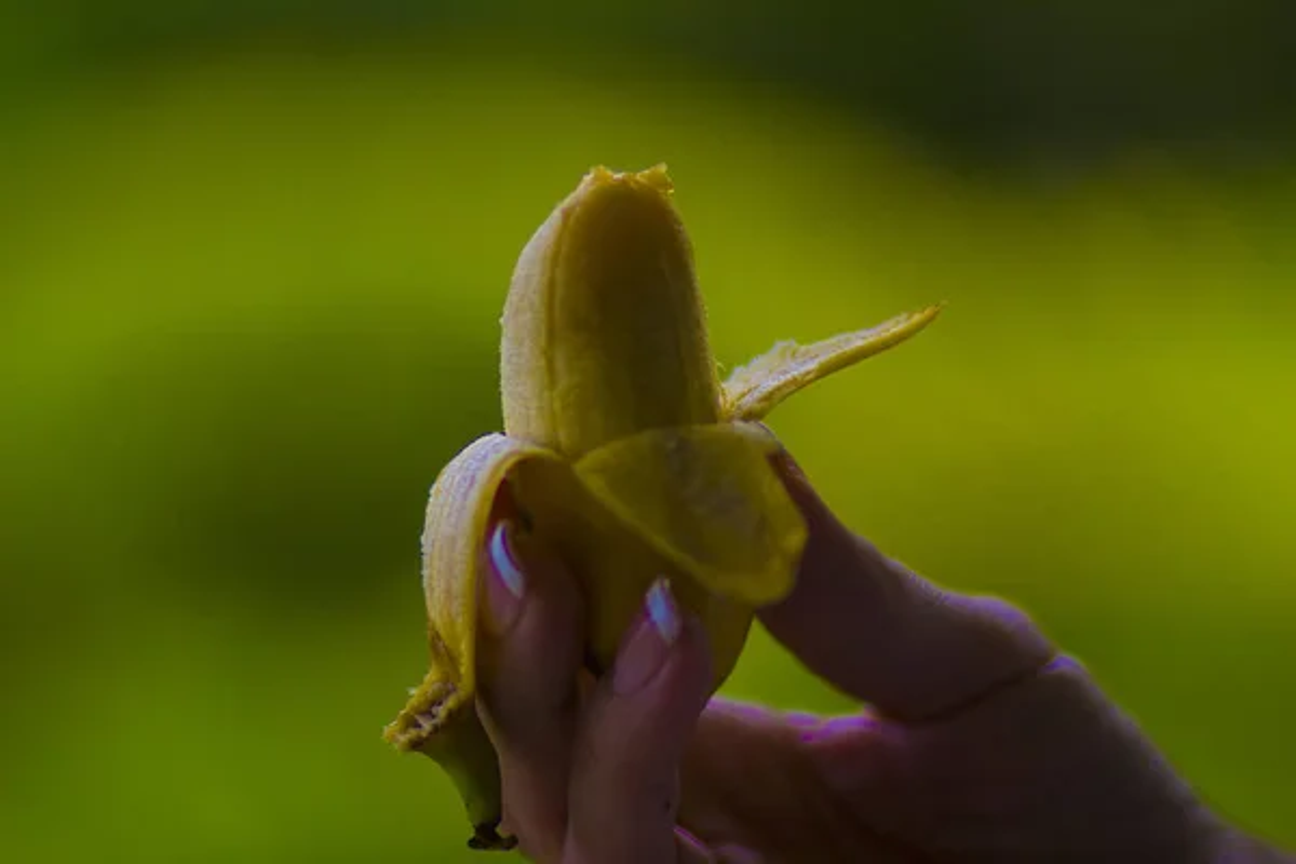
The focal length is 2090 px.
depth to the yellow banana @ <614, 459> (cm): 36.8
